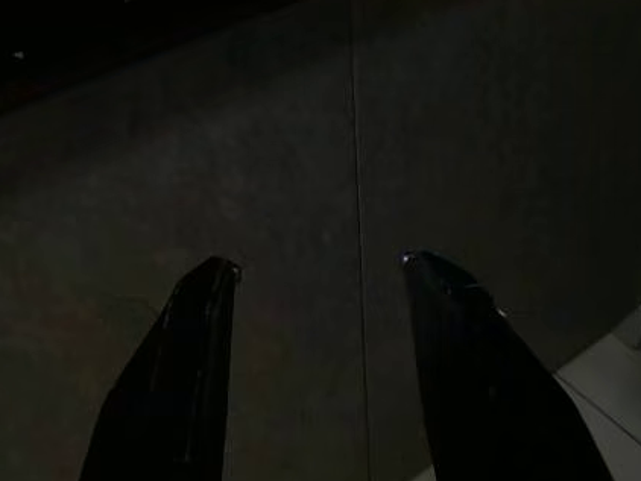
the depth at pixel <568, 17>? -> ~17.6 inches.
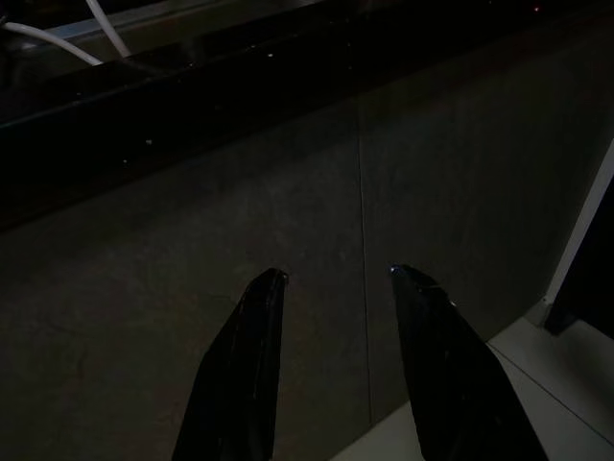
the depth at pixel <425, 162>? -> ~16.4 inches.
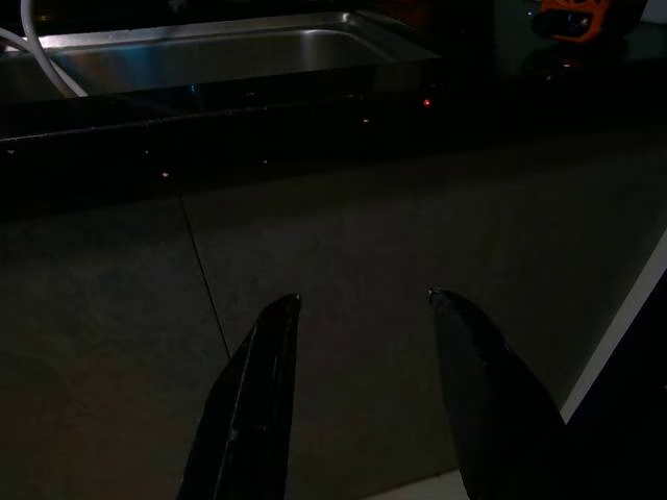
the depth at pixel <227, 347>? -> ~17.3 inches.
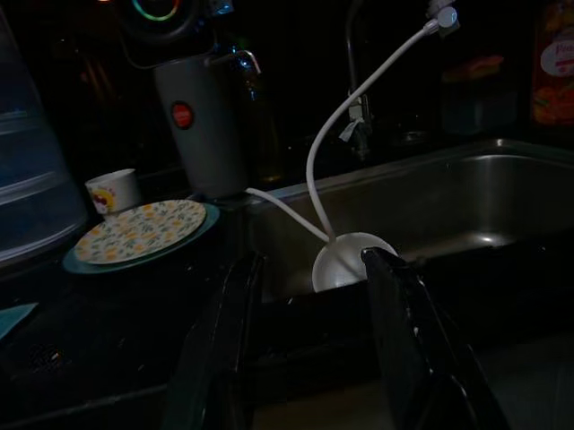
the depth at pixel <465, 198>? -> ~27.0 inches.
